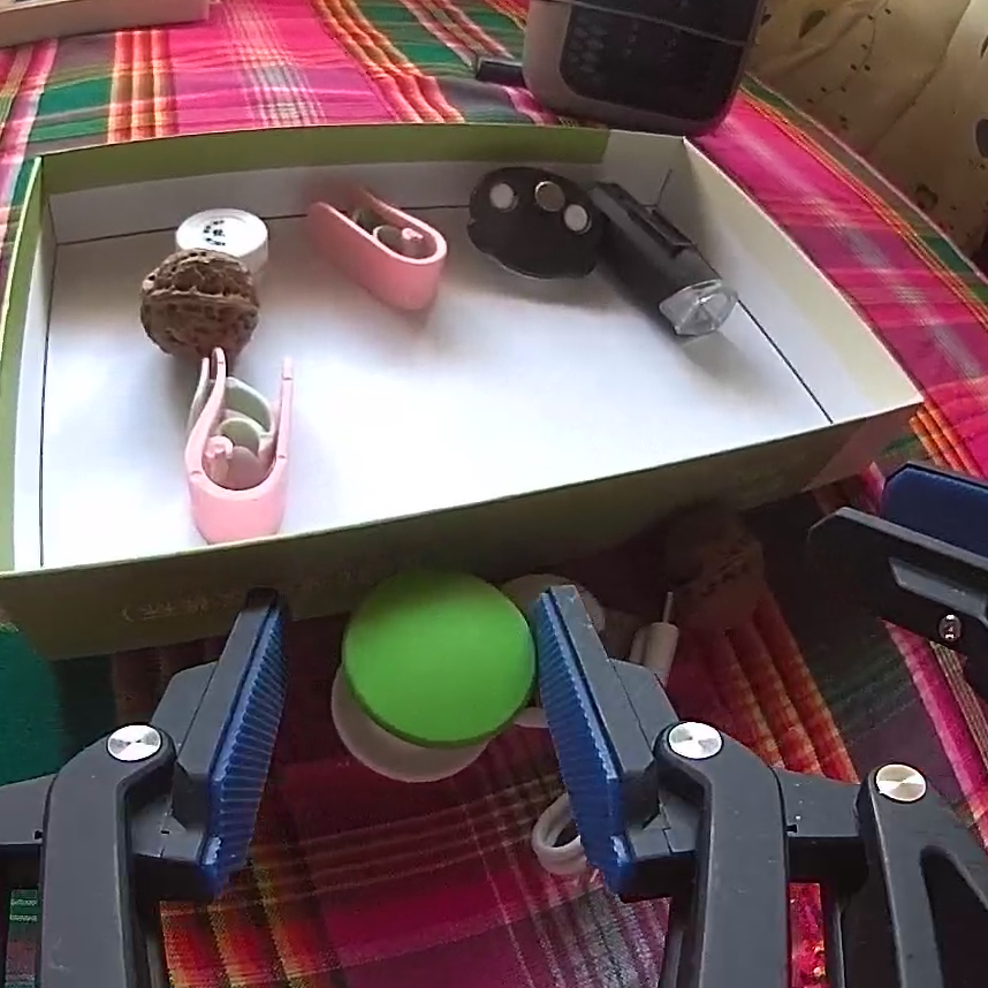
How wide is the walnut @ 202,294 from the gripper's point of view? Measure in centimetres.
2.9 centimetres
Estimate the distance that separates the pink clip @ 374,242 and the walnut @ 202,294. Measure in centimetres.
5.8 centimetres
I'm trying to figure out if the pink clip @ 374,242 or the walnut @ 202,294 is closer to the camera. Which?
the walnut
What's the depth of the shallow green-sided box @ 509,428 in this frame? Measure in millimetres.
186 millimetres
